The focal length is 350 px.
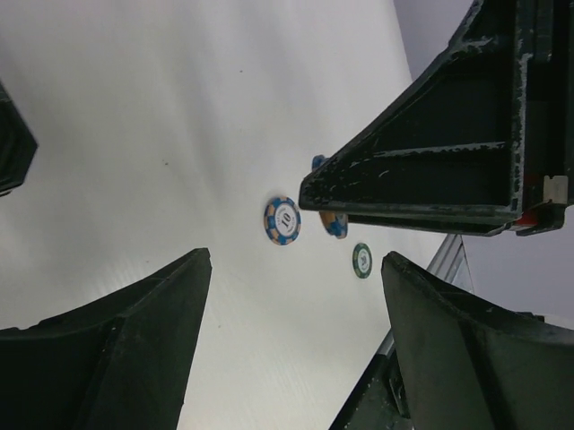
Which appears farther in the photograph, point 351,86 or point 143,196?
point 351,86

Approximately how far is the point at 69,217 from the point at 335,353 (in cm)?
26.6

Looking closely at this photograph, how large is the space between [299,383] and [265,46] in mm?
296

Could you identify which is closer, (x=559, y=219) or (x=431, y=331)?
(x=431, y=331)

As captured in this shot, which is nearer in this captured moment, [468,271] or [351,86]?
[351,86]

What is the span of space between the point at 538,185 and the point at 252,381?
0.735 feet

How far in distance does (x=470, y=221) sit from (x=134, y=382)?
122 mm

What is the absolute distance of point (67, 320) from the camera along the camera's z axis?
7.6cm

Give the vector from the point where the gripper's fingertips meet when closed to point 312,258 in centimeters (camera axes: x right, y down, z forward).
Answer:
(1.9, 2.1, 18.0)

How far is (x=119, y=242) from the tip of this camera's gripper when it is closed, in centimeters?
10.8

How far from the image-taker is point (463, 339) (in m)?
0.075

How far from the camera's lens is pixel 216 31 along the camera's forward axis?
26.7 centimetres

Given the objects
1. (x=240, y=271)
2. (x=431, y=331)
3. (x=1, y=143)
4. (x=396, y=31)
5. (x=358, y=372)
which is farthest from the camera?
(x=396, y=31)

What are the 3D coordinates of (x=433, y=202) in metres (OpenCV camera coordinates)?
(0.051, -0.005, 0.126)

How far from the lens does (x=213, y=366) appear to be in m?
0.233

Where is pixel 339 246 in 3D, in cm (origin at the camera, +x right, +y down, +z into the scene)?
(5.0, 3.3, 36.7)

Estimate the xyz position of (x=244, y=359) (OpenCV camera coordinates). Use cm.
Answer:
(-3.4, 10.5, 25.4)

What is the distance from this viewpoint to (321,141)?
14.26 inches

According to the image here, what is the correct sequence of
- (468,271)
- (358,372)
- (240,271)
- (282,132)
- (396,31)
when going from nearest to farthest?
(240,271), (282,132), (358,372), (396,31), (468,271)

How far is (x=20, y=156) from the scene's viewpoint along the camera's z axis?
121 millimetres

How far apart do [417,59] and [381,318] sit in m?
0.463

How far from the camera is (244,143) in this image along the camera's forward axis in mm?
278

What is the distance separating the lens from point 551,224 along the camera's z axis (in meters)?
0.123

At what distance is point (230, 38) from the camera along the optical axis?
27.7 cm

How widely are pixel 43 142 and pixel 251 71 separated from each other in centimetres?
17.2

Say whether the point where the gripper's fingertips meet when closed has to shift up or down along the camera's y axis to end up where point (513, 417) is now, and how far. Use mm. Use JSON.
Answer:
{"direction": "down", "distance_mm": 17}

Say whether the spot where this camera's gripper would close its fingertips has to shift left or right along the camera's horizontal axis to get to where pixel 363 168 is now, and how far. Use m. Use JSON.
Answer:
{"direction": "right", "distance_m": 0.027}
